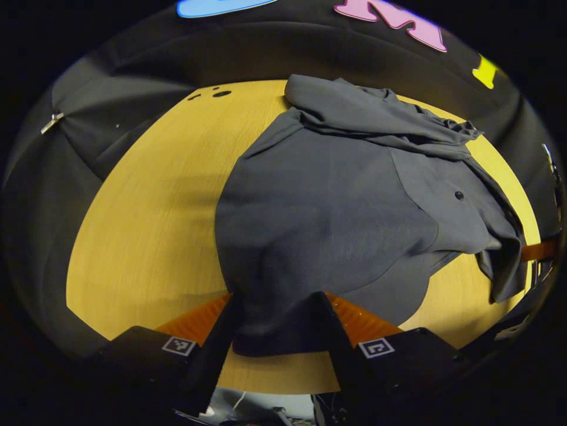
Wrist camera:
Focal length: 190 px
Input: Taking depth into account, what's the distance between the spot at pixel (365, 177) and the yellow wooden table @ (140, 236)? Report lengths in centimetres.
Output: About 27.0 cm apart.
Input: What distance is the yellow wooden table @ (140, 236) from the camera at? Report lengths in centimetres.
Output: The depth is 16.4 cm.
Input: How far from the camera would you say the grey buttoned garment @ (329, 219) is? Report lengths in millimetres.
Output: Estimated at 170 mm.
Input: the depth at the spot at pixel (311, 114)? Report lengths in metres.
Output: Estimated at 0.263 m.
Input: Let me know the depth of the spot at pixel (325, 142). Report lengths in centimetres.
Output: Close to 24.4 cm.
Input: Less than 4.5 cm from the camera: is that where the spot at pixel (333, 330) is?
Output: No
